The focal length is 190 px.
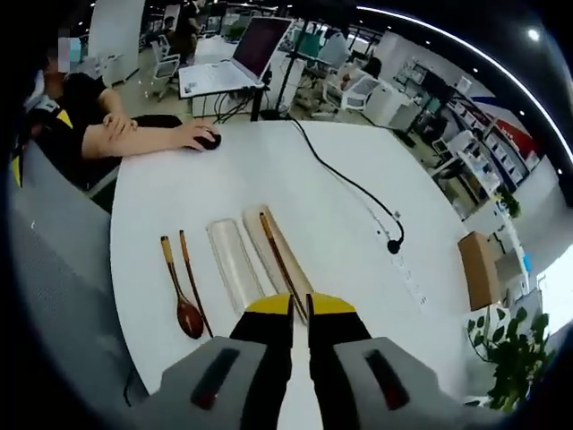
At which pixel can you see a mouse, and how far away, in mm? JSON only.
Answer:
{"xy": [209, 139], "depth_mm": 417}

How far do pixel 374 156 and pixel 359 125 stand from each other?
0.802 feet

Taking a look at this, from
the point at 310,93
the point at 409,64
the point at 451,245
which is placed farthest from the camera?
the point at 409,64

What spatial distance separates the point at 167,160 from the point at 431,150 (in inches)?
188.76

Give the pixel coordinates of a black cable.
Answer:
(346, 179)

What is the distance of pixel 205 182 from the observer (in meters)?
0.381

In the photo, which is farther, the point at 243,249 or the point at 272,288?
the point at 243,249

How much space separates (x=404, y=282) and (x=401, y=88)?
5421 millimetres

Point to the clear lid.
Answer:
(235, 264)

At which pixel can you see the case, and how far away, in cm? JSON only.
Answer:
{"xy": [288, 270], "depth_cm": 31.0}

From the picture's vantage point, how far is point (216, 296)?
26.1cm

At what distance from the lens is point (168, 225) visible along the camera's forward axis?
0.299m

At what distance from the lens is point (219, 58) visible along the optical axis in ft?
4.460

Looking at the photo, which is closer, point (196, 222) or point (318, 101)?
point (196, 222)

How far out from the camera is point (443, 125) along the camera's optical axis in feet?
10.188

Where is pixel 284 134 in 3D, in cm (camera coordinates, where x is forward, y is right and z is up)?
(57.2, -3.8, 23.7)

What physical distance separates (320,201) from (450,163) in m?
3.048

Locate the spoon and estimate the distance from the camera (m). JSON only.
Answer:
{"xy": [183, 309], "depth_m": 0.219}

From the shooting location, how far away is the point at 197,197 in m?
0.353

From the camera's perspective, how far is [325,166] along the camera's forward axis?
0.531 meters

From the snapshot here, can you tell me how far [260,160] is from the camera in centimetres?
46.7

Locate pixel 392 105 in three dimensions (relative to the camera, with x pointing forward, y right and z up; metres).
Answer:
(2.856, 1.820, 1.962)
